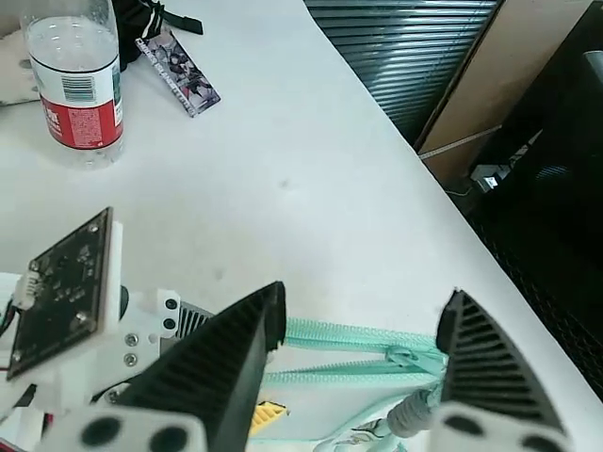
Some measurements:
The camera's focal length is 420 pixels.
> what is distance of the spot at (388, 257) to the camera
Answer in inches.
18.8
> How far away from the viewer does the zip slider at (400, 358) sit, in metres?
0.209
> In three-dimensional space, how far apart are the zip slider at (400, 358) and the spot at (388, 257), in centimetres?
27.4
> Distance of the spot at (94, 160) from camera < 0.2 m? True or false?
false
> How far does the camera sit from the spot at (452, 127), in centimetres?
122.9
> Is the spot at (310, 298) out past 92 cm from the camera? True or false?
false
